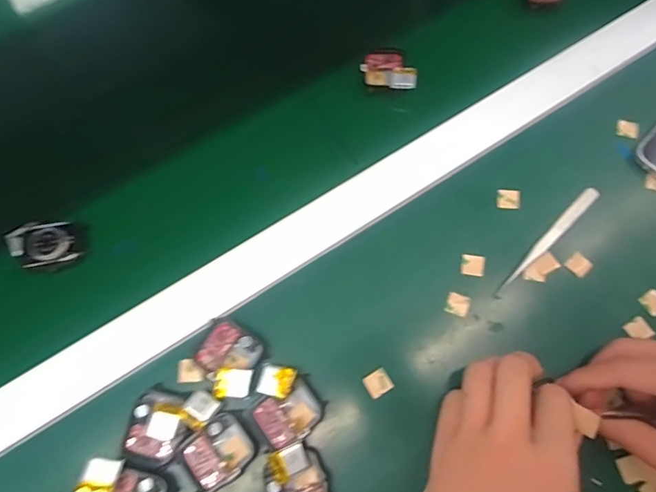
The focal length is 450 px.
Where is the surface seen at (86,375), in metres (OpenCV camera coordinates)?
(-0.417, 0.225, 0.832)

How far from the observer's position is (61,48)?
0.91 meters

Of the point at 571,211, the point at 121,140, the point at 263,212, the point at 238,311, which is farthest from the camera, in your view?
the point at 263,212

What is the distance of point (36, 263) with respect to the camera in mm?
351

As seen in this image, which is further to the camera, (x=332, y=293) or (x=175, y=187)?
(x=175, y=187)

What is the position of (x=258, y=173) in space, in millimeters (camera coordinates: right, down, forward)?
(-166, -178, 1117)

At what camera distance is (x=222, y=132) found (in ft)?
3.59

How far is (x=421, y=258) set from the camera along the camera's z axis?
0.56 meters

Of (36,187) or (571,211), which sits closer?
(571,211)

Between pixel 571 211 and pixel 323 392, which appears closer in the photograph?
pixel 571 211

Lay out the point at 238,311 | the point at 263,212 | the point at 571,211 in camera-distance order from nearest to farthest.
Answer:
the point at 571,211 < the point at 238,311 < the point at 263,212

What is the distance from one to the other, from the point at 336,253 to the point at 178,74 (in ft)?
2.30

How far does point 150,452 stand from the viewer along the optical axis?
303mm

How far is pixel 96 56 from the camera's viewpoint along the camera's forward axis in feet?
3.11

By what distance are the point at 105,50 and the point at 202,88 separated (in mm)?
199

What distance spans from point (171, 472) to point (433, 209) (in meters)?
0.39

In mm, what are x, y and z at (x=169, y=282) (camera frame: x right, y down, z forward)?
(-342, 79, 1026)

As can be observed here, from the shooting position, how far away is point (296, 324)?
0.56 m

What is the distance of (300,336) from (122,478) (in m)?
0.28

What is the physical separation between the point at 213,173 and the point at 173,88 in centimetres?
20.2

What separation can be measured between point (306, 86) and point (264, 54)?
0.12m

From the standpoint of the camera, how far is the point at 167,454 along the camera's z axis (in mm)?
305

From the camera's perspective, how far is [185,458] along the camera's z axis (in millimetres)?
301
